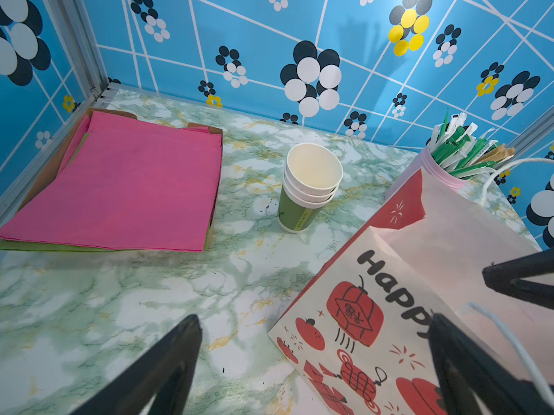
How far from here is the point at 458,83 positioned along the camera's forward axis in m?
0.549

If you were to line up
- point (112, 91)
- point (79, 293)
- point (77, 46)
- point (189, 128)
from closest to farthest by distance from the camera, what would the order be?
1. point (79, 293)
2. point (189, 128)
3. point (77, 46)
4. point (112, 91)

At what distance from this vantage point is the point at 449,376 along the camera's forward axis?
0.253 ft

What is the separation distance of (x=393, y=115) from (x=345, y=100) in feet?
0.532

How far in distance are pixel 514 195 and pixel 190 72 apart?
1.060m

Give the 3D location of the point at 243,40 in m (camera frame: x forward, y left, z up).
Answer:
(0.502, 0.070, 0.341)

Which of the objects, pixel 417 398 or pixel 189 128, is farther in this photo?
pixel 189 128

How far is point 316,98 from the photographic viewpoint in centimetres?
59.8

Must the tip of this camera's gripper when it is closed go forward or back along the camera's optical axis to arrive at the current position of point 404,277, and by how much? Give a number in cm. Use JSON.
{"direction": "forward", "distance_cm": 2.7}

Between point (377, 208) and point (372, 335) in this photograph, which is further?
point (377, 208)

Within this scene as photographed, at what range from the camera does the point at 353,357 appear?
7.81 inches

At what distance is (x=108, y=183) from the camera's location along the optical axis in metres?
0.357

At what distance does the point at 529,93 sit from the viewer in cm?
55.9

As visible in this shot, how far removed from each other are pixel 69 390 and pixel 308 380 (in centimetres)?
26.0

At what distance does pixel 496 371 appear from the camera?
6.0cm

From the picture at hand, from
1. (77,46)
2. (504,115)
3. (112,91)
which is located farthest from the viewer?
(504,115)

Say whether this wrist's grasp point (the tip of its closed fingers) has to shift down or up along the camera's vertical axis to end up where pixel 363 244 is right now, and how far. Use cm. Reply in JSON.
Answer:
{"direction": "up", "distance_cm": 2.4}

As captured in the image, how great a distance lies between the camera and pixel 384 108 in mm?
612

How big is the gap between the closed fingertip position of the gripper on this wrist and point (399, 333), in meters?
0.087

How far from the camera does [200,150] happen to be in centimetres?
43.8

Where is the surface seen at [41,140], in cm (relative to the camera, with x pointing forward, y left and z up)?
(47.3, 41.3, 11.3)

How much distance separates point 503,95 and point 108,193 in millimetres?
946

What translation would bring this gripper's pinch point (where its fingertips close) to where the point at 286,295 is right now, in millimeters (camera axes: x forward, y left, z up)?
(280, -4, -85)

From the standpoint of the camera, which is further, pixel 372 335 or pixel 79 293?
pixel 79 293

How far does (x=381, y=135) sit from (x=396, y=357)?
0.662 metres

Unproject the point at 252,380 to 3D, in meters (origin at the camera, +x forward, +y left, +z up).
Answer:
(0.314, 0.028, -0.206)

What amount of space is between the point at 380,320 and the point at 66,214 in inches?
14.32
